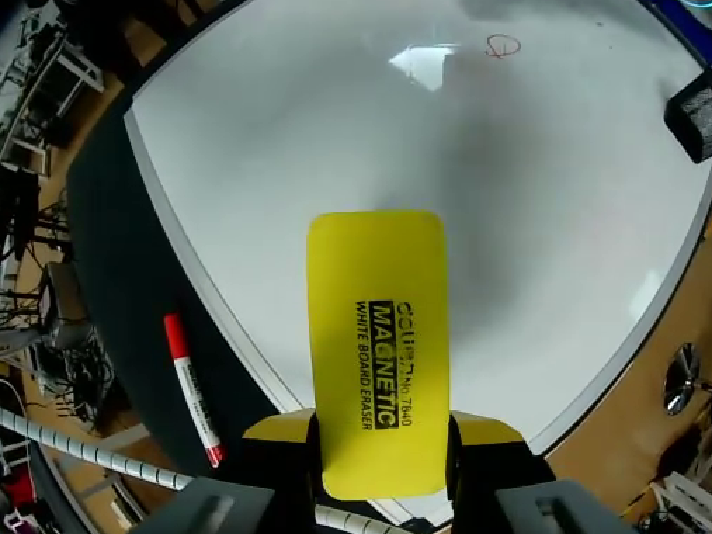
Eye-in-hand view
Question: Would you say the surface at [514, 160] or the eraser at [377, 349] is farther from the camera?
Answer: surface at [514, 160]

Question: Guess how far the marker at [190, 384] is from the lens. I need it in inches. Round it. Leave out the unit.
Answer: 8

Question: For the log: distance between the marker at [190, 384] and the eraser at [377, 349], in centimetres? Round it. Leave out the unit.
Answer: 20

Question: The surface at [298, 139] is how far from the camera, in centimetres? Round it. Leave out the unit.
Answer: 22

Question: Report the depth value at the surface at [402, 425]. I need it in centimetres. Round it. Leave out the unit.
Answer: 8

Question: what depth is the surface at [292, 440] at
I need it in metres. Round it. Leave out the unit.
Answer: 0.08

